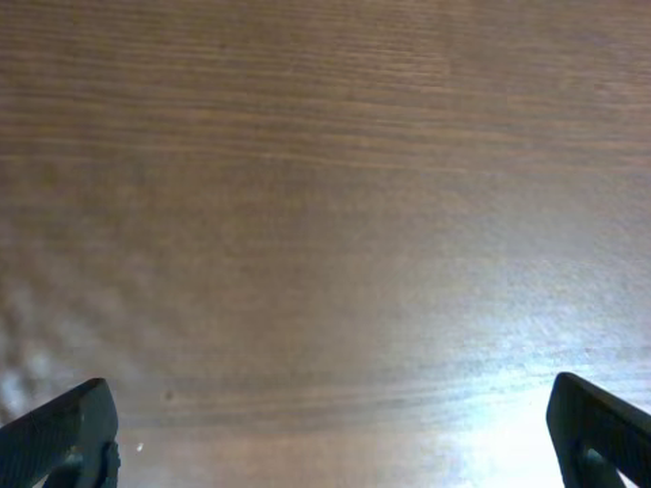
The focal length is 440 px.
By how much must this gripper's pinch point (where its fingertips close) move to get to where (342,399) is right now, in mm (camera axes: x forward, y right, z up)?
(189, 10, -66)

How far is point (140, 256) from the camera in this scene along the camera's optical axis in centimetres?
24.7

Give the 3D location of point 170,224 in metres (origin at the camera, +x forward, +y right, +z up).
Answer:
(0.244, -0.085, 0.011)

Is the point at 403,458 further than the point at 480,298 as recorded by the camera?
Yes

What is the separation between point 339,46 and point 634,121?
0.587ft

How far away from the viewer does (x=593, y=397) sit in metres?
0.08

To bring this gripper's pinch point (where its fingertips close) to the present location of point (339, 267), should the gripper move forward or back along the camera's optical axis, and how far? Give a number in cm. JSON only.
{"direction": "forward", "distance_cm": 16.5}

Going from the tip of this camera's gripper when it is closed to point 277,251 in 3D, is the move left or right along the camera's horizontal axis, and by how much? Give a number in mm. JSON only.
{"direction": "left", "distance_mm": 28}

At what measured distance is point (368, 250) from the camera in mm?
259

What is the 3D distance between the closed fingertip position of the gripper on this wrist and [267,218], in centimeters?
16.4

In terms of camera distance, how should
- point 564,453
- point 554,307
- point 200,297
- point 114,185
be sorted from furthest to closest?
point 554,307 > point 200,297 > point 114,185 > point 564,453

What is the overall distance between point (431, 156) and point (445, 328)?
109mm

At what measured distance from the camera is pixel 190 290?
0.837 ft

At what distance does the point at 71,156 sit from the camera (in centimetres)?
23.0

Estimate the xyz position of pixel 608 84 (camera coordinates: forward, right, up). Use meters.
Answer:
(0.247, 0.162, 0.091)

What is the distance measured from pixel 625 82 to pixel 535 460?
0.26 metres

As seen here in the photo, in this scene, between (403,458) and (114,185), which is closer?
(114,185)

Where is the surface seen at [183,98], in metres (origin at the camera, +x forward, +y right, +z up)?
(0.228, -0.073, 0.075)

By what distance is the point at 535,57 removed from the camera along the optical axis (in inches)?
9.42

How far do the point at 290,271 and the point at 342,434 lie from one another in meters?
0.12

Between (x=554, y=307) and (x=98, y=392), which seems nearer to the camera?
(x=98, y=392)

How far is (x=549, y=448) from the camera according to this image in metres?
0.31

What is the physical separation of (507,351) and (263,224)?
17.9 centimetres

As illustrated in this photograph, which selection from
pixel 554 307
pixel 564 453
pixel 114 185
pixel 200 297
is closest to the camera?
pixel 564 453

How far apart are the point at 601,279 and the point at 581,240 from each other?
33 mm

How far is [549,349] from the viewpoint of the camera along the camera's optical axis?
0.29 m

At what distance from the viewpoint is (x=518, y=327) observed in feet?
0.93
